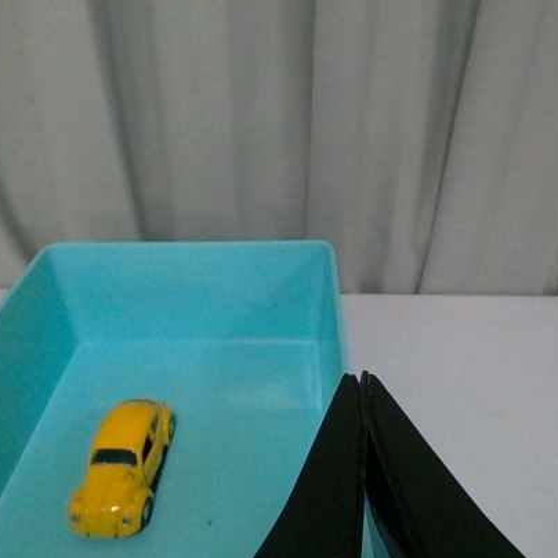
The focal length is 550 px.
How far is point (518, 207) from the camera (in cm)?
51.5
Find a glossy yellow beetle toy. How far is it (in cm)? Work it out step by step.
Pixel: (111, 506)
Edges: (103, 536), (139, 400)
Size in pixels = √((139 − 103)² + (536 − 400)²) = 141 px
True size ≈ 9.1 cm
Depth = focal length × true size / size in pixels = 550 × 9.1 / 141 = 35.5 cm
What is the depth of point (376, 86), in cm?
45.6
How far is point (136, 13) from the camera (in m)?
0.444
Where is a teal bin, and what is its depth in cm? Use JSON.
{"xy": [224, 330], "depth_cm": 50.0}
